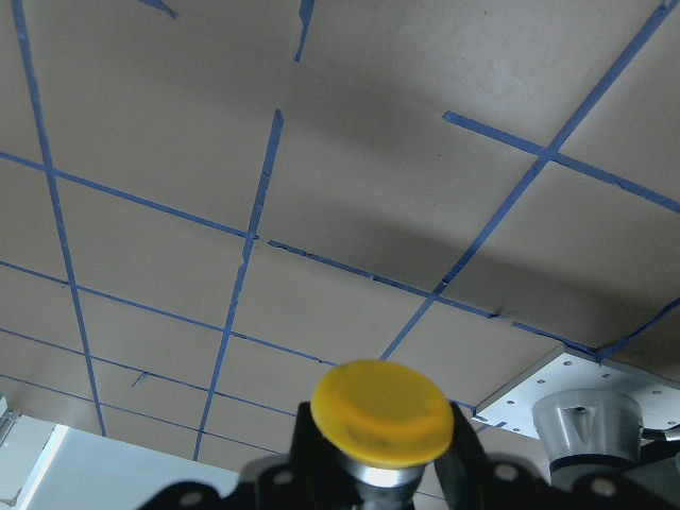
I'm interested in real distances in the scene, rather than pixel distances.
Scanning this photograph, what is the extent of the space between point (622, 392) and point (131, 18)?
752 mm

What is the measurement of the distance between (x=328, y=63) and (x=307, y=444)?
0.35m

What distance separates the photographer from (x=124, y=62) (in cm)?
44.1

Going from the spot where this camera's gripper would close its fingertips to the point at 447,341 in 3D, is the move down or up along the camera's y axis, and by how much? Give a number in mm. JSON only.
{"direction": "down", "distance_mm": 67}

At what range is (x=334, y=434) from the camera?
5.08 inches

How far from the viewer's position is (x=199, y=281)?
0.68 m

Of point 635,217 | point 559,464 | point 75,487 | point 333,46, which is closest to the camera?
point 333,46

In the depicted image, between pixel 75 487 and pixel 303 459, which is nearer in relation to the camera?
pixel 303 459

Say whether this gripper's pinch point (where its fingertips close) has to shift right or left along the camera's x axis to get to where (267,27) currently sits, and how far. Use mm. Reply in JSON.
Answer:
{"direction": "left", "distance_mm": 74}

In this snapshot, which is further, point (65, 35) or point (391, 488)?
point (65, 35)

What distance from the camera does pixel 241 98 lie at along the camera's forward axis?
1.477 ft

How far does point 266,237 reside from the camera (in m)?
0.59

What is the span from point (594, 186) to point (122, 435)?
1.24 meters

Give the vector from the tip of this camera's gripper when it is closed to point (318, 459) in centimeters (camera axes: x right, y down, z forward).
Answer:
(-1.8, -0.5, -3.1)

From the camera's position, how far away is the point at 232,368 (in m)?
0.86

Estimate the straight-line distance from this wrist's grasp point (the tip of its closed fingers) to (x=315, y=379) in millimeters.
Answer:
709

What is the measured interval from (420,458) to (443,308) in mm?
525

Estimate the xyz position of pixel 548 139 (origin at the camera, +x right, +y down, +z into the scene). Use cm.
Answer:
(17.9, -9.9, 43.3)

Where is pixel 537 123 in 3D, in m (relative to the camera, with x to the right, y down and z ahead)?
(0.165, -0.110, 0.423)

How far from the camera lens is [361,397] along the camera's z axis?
14.0 centimetres

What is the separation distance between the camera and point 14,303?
2.663 feet

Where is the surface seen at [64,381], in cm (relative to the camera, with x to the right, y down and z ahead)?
(-60.0, 27.7, 104.2)

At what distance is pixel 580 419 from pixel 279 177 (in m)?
0.54

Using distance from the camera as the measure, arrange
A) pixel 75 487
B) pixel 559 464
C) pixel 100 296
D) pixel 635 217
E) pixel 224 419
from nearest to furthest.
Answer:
pixel 635 217
pixel 559 464
pixel 100 296
pixel 224 419
pixel 75 487

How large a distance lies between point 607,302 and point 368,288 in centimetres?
28.6

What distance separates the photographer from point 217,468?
4.396 feet

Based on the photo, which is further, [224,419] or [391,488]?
[224,419]
